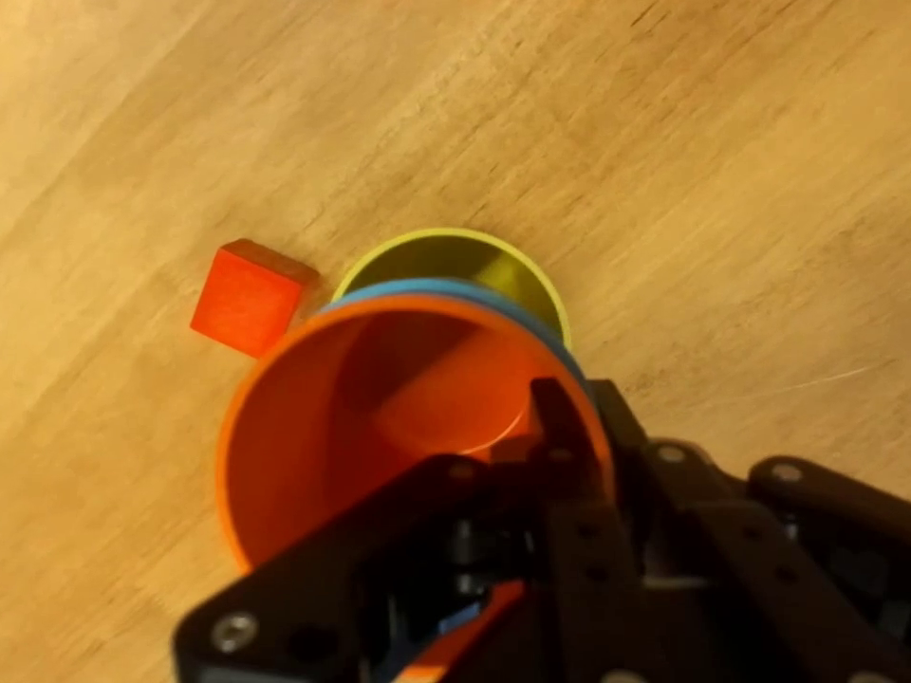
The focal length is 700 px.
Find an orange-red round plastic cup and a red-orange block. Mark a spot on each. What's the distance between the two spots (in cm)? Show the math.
Orange-red round plastic cup: at (393, 385), depth ~ 22.4 cm
Red-orange block: at (258, 281), depth ~ 27.3 cm
Gap in the image plane ~ 6.8 cm
Depth gap = 27.3 - 22.4 = 4.9 cm
Total distance = sqrt(gap in the image plane**2 + depth gap**2) = sqrt(6.8**2 + 4.9**2) = 8.4 cm
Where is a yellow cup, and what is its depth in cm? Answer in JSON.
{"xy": [439, 252], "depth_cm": 27.6}
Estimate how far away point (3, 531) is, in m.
0.35
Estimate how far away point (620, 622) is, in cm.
7.8
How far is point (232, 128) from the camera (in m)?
0.29
